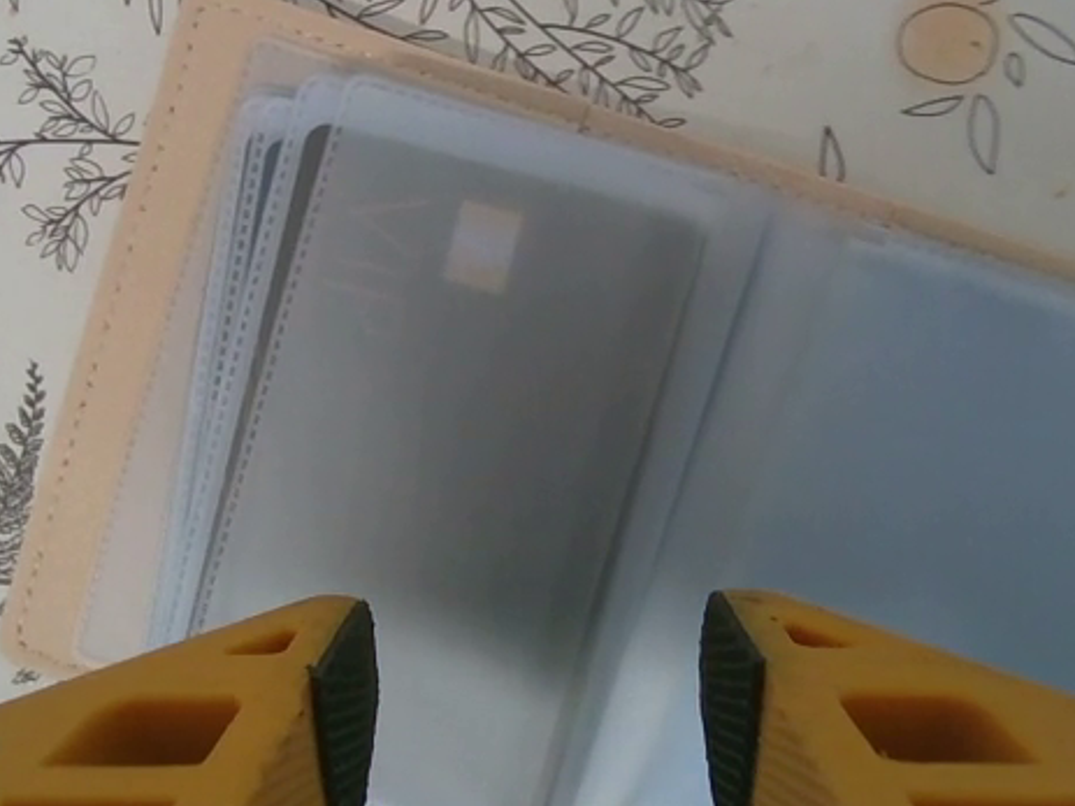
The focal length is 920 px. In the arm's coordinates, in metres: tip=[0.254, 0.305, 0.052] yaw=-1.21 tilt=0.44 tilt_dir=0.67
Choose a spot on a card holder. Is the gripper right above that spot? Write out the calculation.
Card holder: at (140, 335)
Where the gripper would land: (572, 549)
Error right in the image ≈ -0.065 m
Error up in the image ≈ 0.029 m
Image right, in the arm's axes = (cos(yaw), sin(yaw)) = (cos(-1.21), sin(-1.21)) = (0.353, -0.936)
Image up, in the arm's axes = (-sin(yaw), cos(yaw)) = (0.936, 0.353)
Move = error right × image right + error up × image up = -0.065 × (0.353, -0.936) + 0.029 × (0.936, 0.353) = (0.004, 0.071) m
New position = tip + move = (0.254, 0.305) + (0.004, 0.071) = (0.258, 0.376) m
Length of the move = √(0.004² + 0.071²) = 0.071 m
Lined up (within 0.02 m)? 0.071 ≥ 0.02, so no
